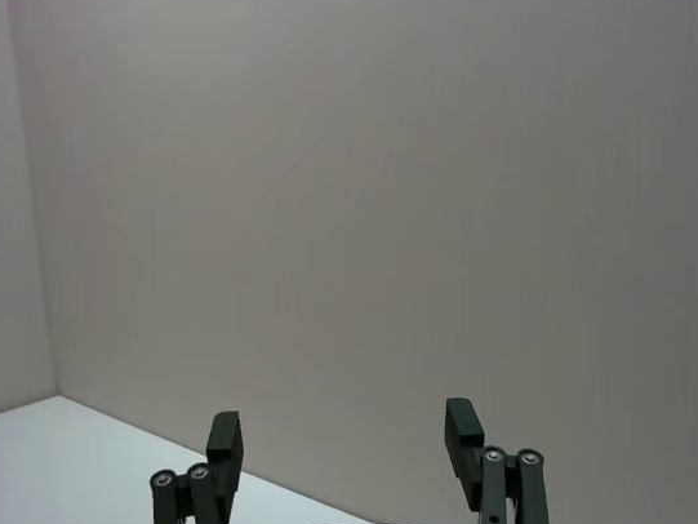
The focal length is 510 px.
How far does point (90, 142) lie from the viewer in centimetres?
64.3

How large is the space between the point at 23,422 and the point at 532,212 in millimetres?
709

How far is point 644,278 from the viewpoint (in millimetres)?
313

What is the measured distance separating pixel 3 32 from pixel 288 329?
623 millimetres

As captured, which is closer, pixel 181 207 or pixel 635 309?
pixel 635 309

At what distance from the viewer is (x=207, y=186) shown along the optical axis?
52.9 cm

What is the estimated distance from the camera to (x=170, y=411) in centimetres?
61.8

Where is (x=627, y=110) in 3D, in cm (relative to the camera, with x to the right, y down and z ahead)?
(16.6, -9.0, 30.8)

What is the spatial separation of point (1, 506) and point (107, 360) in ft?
0.752

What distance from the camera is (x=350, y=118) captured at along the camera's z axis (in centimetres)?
42.1

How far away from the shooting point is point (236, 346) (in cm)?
53.4

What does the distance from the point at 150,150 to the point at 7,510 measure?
402 mm

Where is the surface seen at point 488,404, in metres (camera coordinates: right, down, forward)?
(0.104, 0.107, 0.382)

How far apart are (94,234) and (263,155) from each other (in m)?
0.328

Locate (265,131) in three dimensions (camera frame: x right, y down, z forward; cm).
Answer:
(-7.9, -12.2, 47.4)

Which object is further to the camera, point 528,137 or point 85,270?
point 85,270

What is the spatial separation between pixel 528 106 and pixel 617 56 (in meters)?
0.056

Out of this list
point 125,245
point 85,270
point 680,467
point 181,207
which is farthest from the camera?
point 85,270

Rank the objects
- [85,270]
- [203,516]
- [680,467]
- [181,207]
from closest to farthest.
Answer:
1. [203,516]
2. [680,467]
3. [181,207]
4. [85,270]

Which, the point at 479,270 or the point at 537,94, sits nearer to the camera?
the point at 537,94

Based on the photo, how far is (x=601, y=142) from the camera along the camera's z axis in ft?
1.044

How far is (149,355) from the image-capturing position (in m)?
0.631

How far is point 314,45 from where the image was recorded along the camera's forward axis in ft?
1.415
